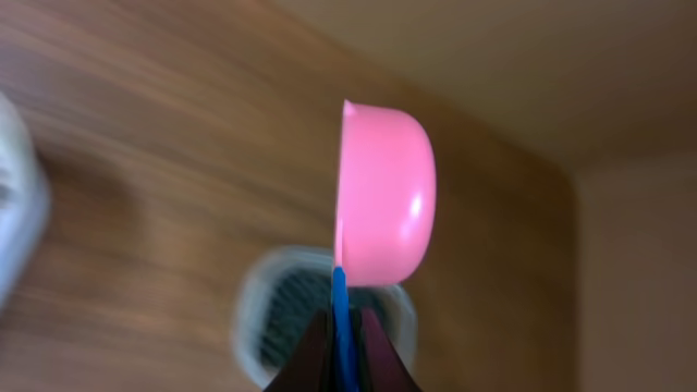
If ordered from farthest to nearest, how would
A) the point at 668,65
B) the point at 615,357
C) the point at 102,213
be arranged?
the point at 615,357
the point at 668,65
the point at 102,213

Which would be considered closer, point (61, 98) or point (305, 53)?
point (61, 98)

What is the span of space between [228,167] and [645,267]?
2.085 ft

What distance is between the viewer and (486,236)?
52.1 centimetres

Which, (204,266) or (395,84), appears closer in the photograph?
(204,266)

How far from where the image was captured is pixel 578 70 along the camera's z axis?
45.4 centimetres

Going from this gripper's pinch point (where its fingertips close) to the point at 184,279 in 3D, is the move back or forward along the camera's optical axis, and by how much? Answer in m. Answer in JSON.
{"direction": "forward", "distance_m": 0.231}

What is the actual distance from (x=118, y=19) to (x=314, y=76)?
8.26 inches

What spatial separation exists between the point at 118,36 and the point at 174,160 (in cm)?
13.4

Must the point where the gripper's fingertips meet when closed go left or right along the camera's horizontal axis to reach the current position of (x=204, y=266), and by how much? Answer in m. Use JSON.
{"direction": "left", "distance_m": 0.134}

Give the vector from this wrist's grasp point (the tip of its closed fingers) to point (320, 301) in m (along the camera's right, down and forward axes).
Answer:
(-0.022, 0.064, 0.235)

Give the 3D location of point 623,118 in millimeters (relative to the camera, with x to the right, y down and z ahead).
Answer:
(411, -114, 516)

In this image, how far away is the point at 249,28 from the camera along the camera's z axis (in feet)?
1.349

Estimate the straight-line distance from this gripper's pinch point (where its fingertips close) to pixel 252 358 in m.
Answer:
0.215

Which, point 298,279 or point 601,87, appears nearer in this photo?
point 298,279

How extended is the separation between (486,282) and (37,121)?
1.773 feet

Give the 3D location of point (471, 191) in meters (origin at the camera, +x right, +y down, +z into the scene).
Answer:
(0.188, -0.006, 0.525)

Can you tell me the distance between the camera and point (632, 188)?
1.984 feet

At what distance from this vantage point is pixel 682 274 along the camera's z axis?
1.676 feet

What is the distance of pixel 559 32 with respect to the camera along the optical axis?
0.413 m

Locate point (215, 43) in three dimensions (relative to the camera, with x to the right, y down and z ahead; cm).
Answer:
(-14.3, -16.8, 38.8)

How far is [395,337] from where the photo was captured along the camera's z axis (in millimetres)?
351

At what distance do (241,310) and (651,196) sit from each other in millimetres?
662

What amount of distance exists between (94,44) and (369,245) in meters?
0.370

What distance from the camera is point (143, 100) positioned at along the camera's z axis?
341mm

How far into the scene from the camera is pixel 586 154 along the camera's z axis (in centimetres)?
60.6

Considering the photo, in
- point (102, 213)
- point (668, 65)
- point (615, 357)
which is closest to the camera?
point (102, 213)
